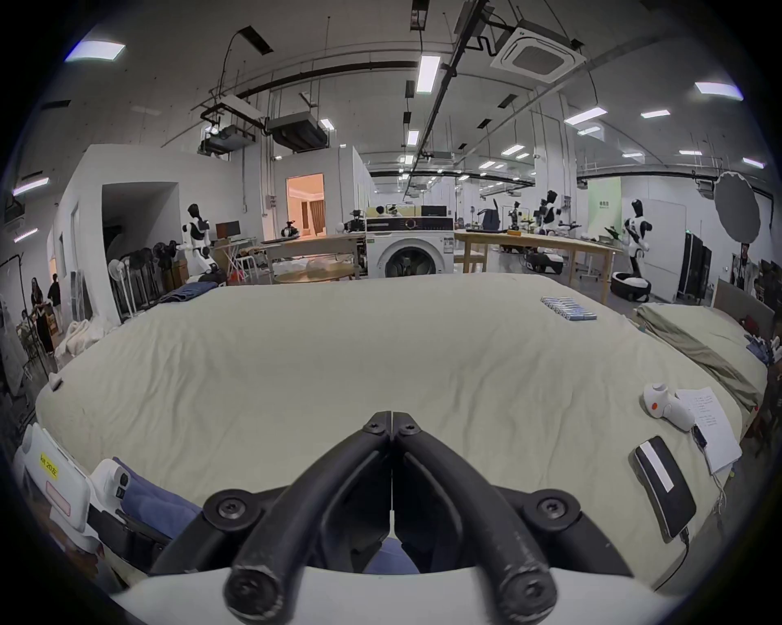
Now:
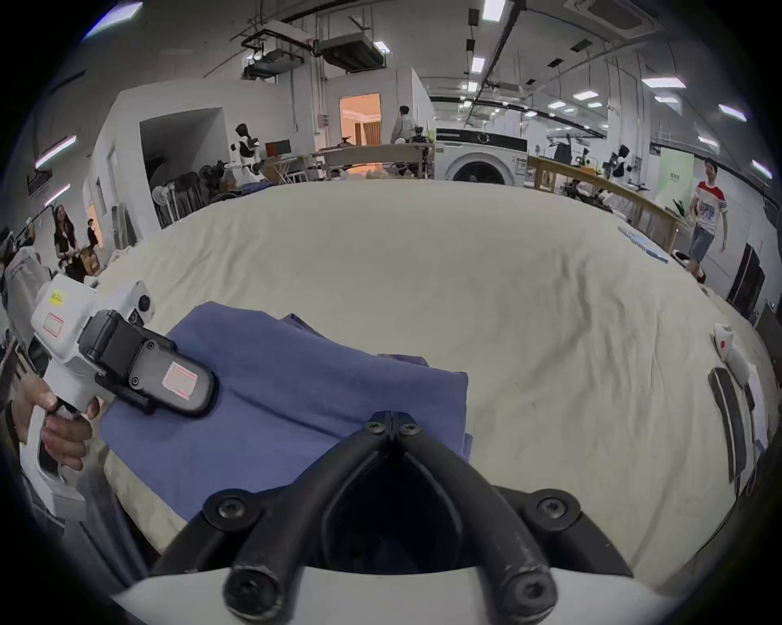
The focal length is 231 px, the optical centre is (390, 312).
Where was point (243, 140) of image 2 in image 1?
[194, 222]
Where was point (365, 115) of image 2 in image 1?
[311, 193]
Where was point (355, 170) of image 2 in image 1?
[296, 261]
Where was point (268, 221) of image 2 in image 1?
[204, 352]
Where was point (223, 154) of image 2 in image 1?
[176, 231]
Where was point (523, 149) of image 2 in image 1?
[449, 228]
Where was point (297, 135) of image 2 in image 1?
[246, 216]
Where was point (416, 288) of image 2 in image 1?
[312, 451]
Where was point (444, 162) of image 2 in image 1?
[376, 251]
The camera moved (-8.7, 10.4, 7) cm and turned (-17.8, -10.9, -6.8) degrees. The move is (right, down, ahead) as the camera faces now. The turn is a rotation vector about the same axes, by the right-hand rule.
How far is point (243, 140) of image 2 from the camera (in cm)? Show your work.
In image 1: (194, 222)
Lens distortion: too large to triangulate
Depth ≈ 247.3 cm
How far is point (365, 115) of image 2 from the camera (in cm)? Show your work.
In image 1: (311, 193)
Lens distortion: too large to triangulate
Depth ≈ 468.6 cm
